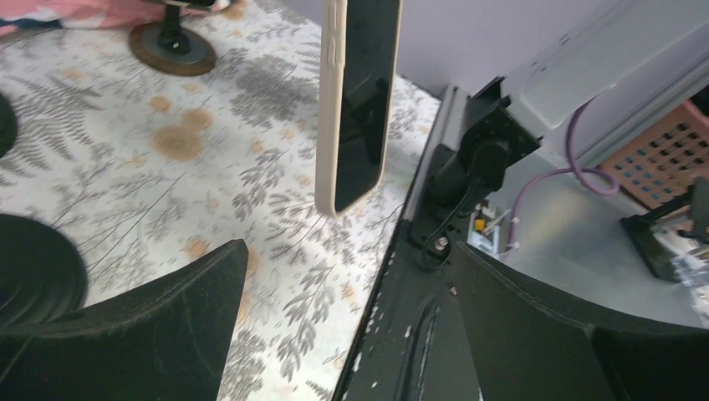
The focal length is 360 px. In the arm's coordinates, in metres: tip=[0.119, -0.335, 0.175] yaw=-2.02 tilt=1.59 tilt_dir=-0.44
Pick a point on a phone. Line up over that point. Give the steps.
Phone: pixel (360, 22)
Where the gripper would land: (262, 366)
Error right in the picture ≈ -0.018 m (measured in the arm's xy plane; from this camera angle, the point appears right of the landing spot)
Error up in the picture ≈ 0.091 m
Picture right, in the arm's axes = (cos(yaw), sin(yaw)) = (cos(-2.02), sin(-2.02)) = (-0.434, -0.901)
Picture up, in the arm's axes = (-sin(yaw), cos(yaw)) = (0.901, -0.434)
Move = error right × picture right + error up × picture up = -0.018 × (-0.434, -0.901) + 0.091 × (0.901, -0.434) = (0.090, -0.023) m
New position = tip + move = (0.119, -0.335) + (0.090, -0.023) = (0.209, -0.358) m
Length of the move = √(0.090² + (-0.023)²) = 0.093 m
Lined up already (within 0.02 m)? 0.093 ≥ 0.02, so no
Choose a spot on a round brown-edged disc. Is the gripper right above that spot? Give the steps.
Round brown-edged disc: pixel (165, 66)
Where the gripper would land: (262, 366)
Error right in the picture ≈ -0.162 m
Error up in the picture ≈ 0.295 m
Picture right, in the arm's axes = (cos(yaw), sin(yaw)) = (cos(-2.02), sin(-2.02)) = (-0.434, -0.901)
Picture up, in the arm's axes = (-sin(yaw), cos(yaw)) = (0.901, -0.434)
Move = error right × picture right + error up × picture up = -0.162 × (-0.434, -0.901) + 0.295 × (0.901, -0.434) = (0.336, 0.018) m
New position = tip + move = (0.119, -0.335) + (0.336, 0.018) = (0.455, -0.317) m
Length of the move = √(0.336² + 0.018²) = 0.336 m
Lined up (within 0.02 m)? 0.336 ≥ 0.02, so no
